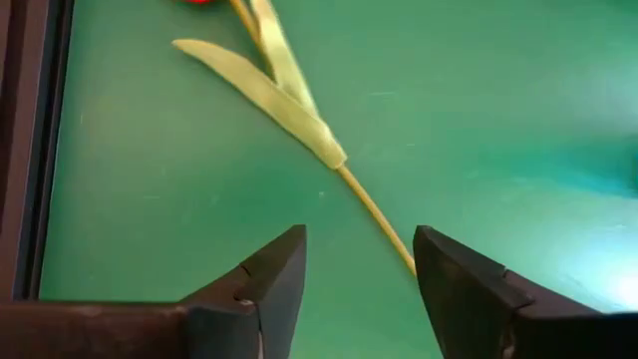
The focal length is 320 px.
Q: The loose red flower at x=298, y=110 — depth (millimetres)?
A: It's about 175 millimetres away.
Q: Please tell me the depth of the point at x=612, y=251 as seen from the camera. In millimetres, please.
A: The depth is 240 millimetres.
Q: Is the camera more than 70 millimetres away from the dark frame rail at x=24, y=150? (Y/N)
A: Y
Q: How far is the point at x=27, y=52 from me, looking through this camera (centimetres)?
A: 15.0 centimetres.
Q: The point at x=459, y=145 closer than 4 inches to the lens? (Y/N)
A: N
